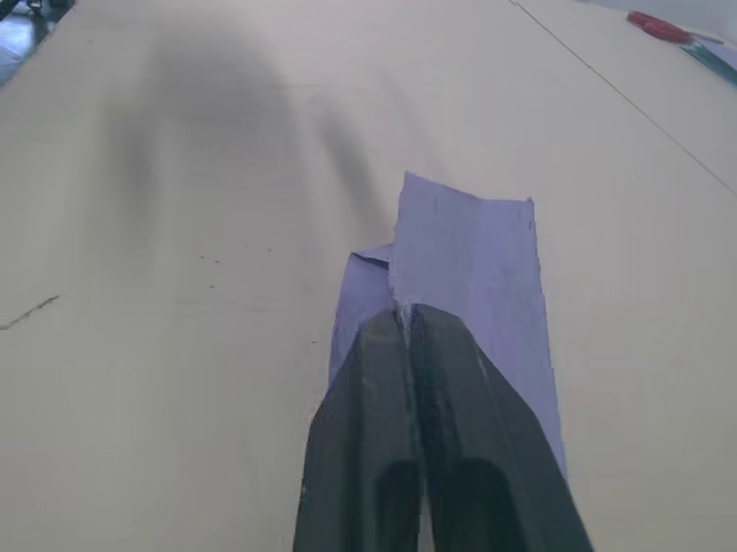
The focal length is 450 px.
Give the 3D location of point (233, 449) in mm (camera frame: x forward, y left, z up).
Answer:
(105, 32, -41)

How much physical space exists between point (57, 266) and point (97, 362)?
0.036 meters

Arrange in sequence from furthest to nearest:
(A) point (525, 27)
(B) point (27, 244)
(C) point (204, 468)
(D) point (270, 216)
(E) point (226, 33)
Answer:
(A) point (525, 27) → (E) point (226, 33) → (D) point (270, 216) → (B) point (27, 244) → (C) point (204, 468)

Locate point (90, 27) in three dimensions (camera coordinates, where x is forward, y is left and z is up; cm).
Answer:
(22.2, 14.1, 12.6)

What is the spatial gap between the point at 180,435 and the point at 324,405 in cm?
5.2

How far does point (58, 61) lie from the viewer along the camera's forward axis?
194 mm

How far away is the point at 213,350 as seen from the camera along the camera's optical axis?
12.2cm

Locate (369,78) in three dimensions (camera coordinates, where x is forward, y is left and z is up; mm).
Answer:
(264, 0, 116)

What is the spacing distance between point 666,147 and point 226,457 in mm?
363

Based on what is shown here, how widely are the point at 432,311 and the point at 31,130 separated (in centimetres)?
16.5

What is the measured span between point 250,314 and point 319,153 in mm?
94

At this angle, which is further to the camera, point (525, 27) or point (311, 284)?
point (525, 27)

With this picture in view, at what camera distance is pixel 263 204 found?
0.166 m

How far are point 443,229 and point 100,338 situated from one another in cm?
10.9

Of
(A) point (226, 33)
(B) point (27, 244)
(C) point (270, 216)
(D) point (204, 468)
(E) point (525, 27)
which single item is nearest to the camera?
(D) point (204, 468)

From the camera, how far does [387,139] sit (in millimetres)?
222

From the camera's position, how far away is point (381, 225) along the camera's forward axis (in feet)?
0.563

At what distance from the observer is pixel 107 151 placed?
0.163m

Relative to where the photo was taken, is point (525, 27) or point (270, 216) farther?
point (525, 27)

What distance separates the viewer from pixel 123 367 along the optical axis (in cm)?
11.2

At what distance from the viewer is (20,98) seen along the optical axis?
0.170 meters

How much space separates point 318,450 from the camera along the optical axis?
0.064 metres

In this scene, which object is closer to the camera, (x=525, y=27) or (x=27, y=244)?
(x=27, y=244)
